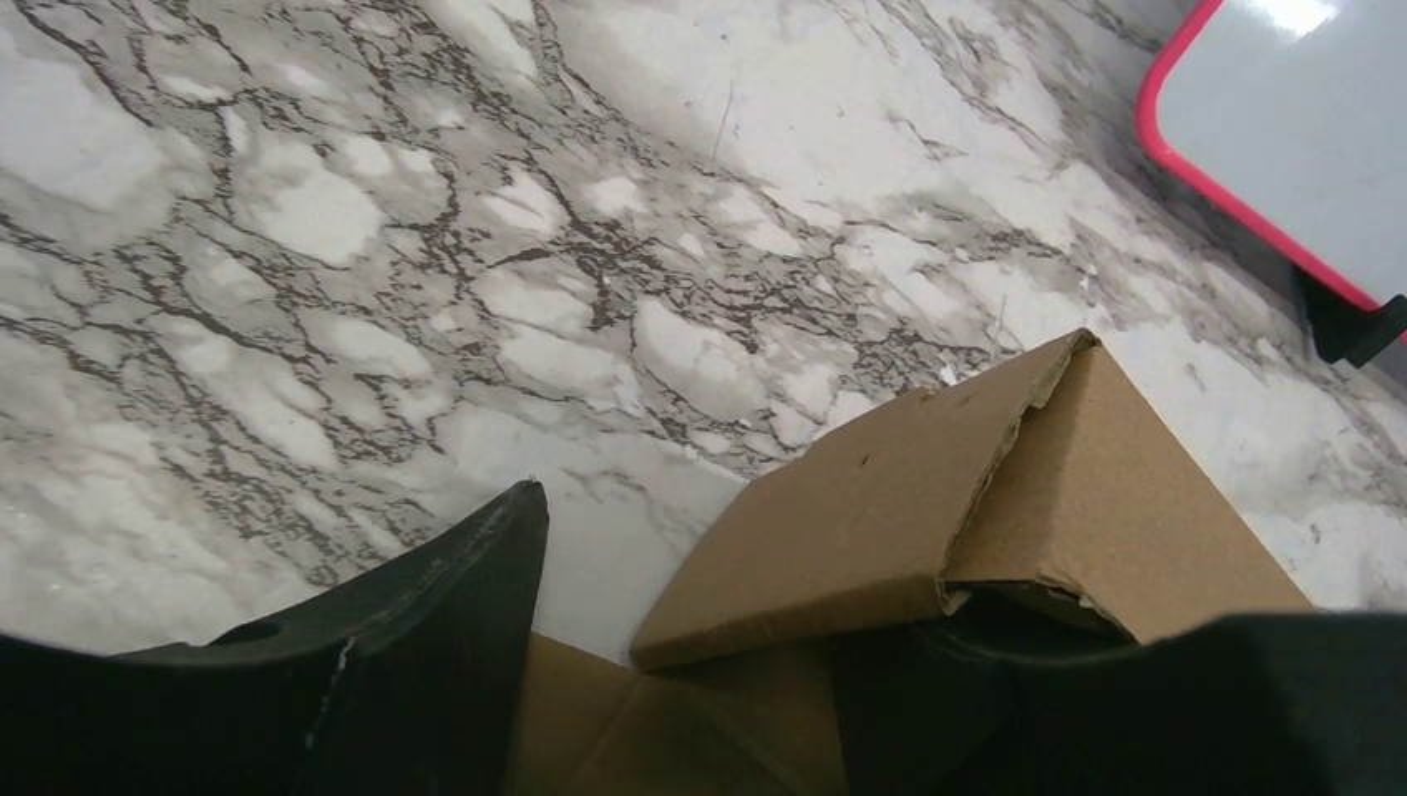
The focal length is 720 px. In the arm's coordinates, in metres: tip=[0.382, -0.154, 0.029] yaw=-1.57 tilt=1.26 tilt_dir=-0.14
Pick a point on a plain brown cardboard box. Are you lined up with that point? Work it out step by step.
Plain brown cardboard box: at (1012, 481)
Going straight down, the gripper lands at: (646, 512)
Offset right in the picture ≈ 0.013 m
Offset up in the picture ≈ -0.013 m, ignoring height (the point only appears above the landing spot because of the viewpoint)
Picture right, in the arm's axes = (cos(yaw), sin(yaw)) = (cos(-1.57), sin(-1.57)) = (0.001, -1.000)
Picture up, in the arm's axes = (-sin(yaw), cos(yaw)) = (1.000, 0.001)
Move = offset right × picture right + offset up × picture up = 0.013 × (0.001, -1.000) + (-0.013) × (1.000, 0.001) = (-0.013, -0.013) m
New position = tip + move = (0.382, -0.154) + (-0.013, -0.013) = (0.369, -0.167) m
Length of the move = √((-0.013)² + (-0.013)²) = 0.018 m
Lined up (within 0.02 m)? 0.018 < 0.02, so yes
